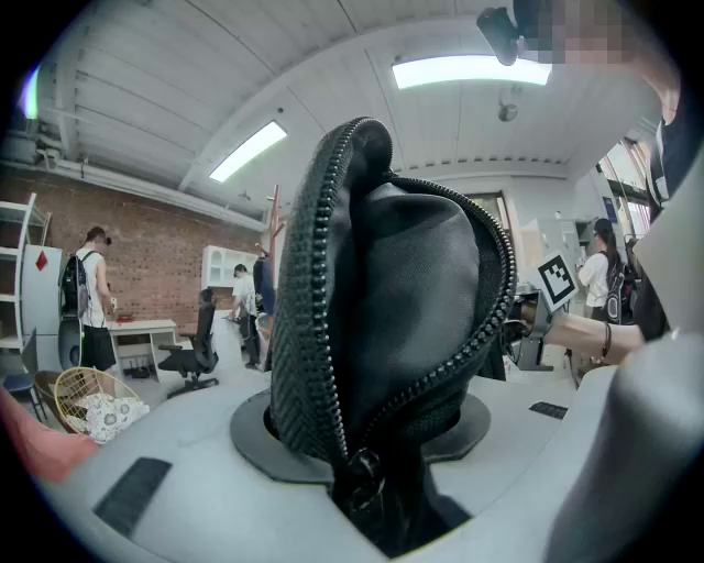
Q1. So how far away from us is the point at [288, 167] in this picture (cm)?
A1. about 195 centimeters

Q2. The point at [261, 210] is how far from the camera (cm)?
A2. about 303 centimeters

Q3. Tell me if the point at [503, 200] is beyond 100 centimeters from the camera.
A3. yes

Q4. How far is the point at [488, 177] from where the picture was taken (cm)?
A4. about 173 centimeters

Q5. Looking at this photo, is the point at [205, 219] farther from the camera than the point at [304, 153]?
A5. yes

